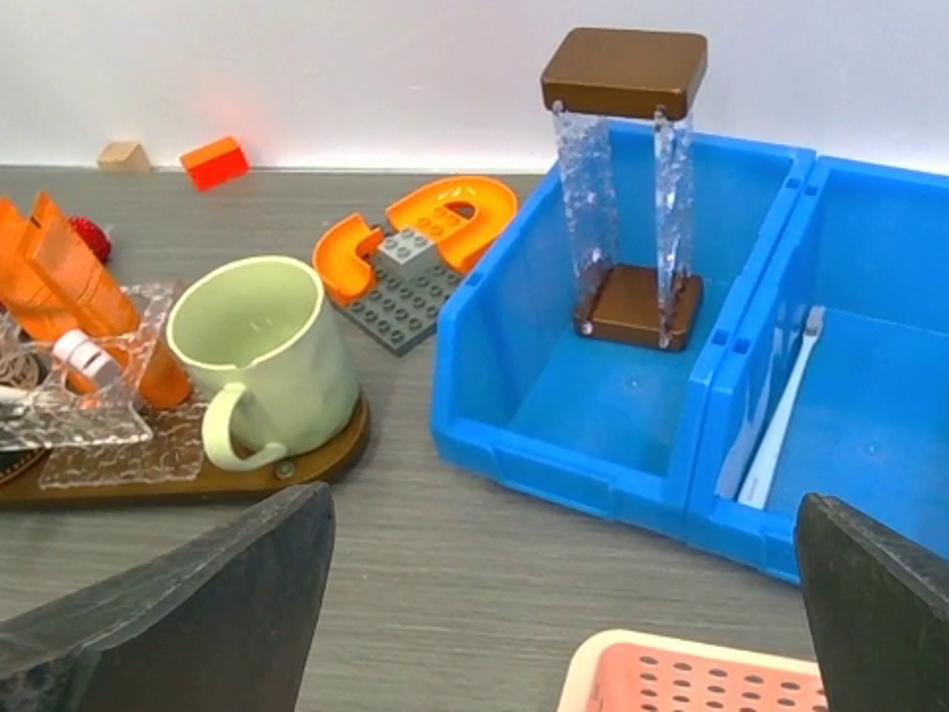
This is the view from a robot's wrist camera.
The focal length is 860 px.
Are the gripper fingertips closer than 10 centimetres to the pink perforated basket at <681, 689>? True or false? false
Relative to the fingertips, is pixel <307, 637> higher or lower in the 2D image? lower
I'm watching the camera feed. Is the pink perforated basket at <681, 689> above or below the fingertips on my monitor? below
